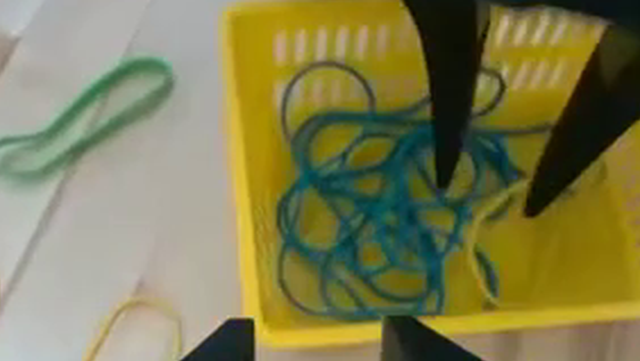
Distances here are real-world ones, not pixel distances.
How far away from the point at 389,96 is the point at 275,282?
0.083m

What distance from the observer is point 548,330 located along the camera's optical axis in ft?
0.851

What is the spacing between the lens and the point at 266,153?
0.873 ft

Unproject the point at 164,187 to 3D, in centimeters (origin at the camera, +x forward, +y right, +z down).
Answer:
(27.2, -5.9, 0.3)

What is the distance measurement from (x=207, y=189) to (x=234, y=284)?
39 mm

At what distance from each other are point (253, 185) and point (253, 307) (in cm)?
4.5

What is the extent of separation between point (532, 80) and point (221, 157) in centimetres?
11.8

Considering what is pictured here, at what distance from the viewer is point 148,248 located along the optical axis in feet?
0.857

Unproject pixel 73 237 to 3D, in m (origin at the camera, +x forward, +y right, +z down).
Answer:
(0.261, -0.090, 0.021)

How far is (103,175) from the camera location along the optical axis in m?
0.272

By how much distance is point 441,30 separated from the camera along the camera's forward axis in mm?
207

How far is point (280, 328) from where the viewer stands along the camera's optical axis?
0.208 metres

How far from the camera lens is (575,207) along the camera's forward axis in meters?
0.277

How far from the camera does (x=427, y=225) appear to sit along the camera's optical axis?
268 mm

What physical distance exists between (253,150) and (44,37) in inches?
4.67

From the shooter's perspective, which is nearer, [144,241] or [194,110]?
[144,241]

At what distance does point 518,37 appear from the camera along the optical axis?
0.865 feet

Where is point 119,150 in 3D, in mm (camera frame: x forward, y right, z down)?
(278, -77, -11)

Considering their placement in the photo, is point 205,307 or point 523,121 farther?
point 523,121

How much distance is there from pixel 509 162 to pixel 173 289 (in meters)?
0.132

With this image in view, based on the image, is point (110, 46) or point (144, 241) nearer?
point (144, 241)
